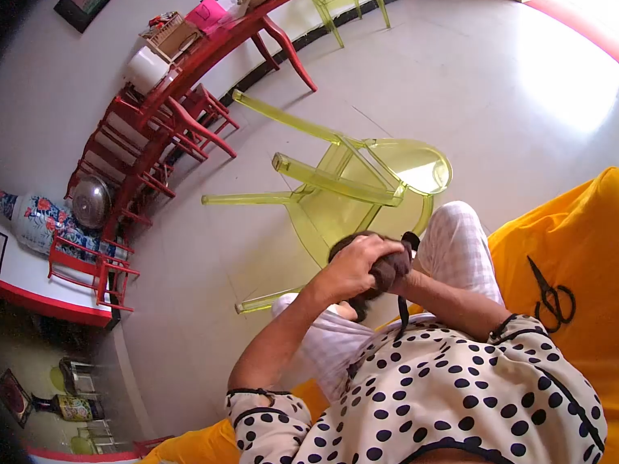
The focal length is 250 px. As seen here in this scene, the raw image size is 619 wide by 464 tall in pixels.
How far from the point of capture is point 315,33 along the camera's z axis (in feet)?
6.56

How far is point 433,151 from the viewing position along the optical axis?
1.02 m

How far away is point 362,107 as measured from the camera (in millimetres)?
1398

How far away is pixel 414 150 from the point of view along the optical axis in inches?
40.81

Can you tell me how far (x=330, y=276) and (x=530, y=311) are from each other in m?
0.45

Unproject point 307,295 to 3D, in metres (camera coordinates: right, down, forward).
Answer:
(-0.004, 0.086, 0.330)

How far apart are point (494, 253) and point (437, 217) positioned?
0.16 metres

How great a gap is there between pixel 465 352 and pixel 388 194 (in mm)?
587

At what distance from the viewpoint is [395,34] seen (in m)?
1.51

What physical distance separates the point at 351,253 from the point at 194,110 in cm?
201.1

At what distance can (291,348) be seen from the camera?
334 mm

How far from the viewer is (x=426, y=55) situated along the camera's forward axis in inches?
49.75

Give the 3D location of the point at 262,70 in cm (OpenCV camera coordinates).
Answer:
(-52.5, -161.5, 209.0)

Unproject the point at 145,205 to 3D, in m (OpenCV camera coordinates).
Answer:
(-1.625, -0.258, 2.053)

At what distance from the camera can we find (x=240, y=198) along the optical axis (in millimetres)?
1157

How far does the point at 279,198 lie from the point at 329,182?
597 millimetres

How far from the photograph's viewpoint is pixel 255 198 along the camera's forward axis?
1.16m
